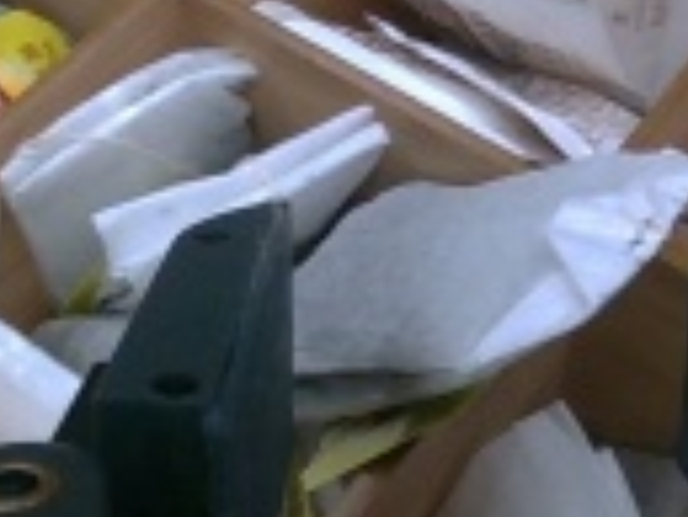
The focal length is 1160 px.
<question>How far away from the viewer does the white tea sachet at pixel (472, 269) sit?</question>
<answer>It's about 11.7 cm away.</answer>
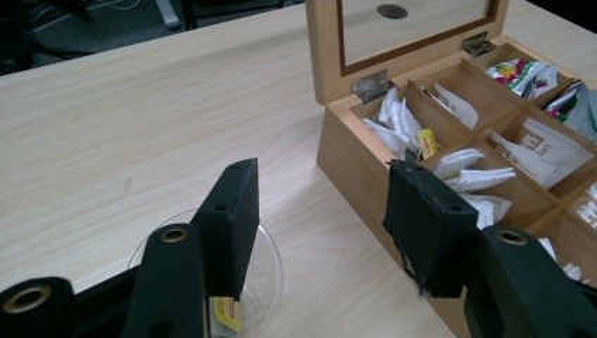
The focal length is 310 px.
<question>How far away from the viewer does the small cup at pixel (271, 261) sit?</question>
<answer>It's about 23.9 cm away.</answer>
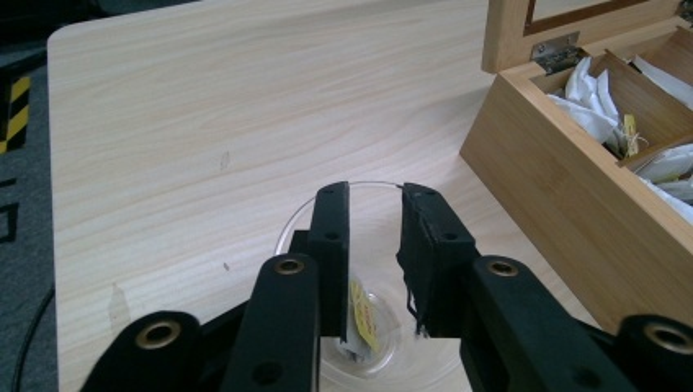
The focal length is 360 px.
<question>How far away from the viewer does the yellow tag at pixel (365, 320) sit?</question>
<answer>It's about 16.5 cm away.</answer>
